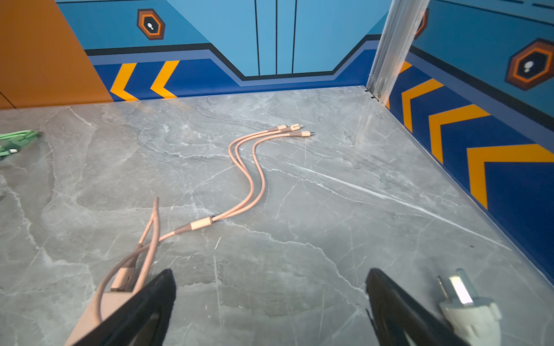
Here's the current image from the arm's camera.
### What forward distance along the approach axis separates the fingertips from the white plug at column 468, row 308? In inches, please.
About 0.7 in, forward only.

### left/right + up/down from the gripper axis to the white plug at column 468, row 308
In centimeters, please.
Shift 13.4 cm to the right and 5.1 cm down.

